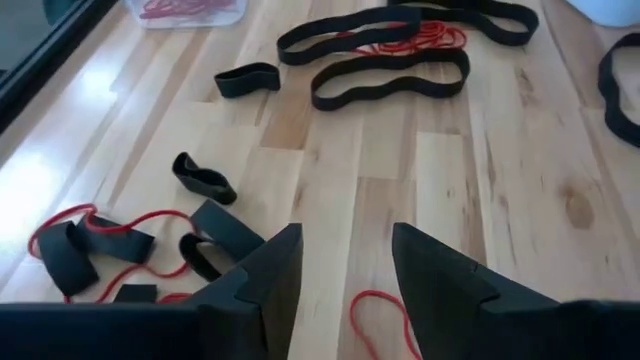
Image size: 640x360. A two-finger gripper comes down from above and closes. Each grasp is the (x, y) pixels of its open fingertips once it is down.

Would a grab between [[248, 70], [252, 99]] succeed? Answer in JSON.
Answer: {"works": true}

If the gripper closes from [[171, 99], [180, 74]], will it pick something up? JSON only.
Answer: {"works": false, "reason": "misses"}

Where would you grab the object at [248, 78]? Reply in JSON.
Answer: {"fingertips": [[201, 93], [295, 71]]}

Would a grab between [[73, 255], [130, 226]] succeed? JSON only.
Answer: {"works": false, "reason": "too_narrow"}

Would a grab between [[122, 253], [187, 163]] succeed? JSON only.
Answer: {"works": false, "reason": "finger_hits_object"}

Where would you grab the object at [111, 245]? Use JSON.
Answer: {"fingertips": [[41, 304], [125, 212]]}

